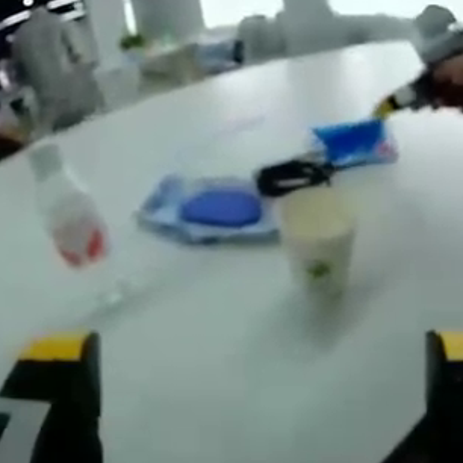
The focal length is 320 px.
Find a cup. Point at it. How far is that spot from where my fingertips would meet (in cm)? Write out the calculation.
Where the fingertips would meet: at (251, 327), depth ~ 12.4 cm
Cup: at (316, 226), depth ~ 27.8 cm
Forward = object depth - fingertip depth = 27.8 - 12.4 = 15.4 cm
Right of the fingertips ~ 5.4 cm
Down from the fingertips ~ -3.0 cm
Distance = sqrt(forward**2 + right**2 + down**2) = sqrt(15.4**2 + 5.4**2 + (-3.0)**2) = 16.6 cm
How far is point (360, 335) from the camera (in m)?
0.24
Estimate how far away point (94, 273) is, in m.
0.34
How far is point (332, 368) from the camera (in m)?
0.22
